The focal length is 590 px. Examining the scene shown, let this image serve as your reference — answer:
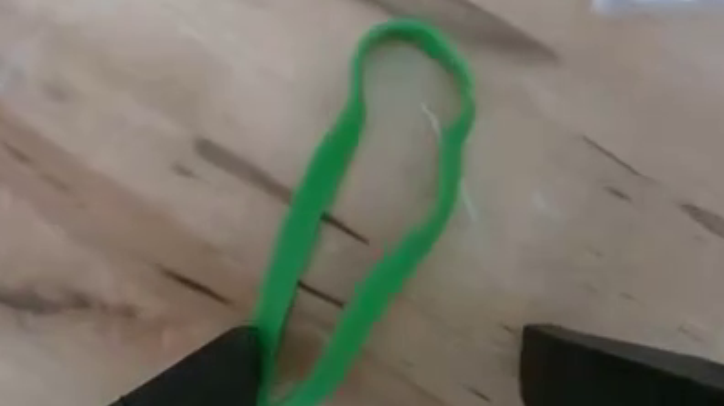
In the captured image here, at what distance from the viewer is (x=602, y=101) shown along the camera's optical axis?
9.5cm

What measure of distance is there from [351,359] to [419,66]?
49mm

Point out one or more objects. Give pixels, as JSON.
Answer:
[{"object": "loose green rubber band", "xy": [366, 225]}]

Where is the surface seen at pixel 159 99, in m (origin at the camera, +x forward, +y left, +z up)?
(0.096, 0.033, 0.017)

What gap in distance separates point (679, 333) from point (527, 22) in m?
0.055

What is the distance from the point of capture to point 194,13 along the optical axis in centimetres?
9.5

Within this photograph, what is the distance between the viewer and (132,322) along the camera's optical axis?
0.099 meters

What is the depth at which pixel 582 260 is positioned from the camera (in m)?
0.096

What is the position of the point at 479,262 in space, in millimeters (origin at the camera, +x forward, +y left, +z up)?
(97, -19, -10)

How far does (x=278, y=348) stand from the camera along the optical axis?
0.098 m

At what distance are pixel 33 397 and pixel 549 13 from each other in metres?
0.108

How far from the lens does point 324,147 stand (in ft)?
0.312

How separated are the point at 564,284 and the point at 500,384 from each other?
2.0cm

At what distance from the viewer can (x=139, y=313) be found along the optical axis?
0.324ft

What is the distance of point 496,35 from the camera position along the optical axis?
0.310 ft
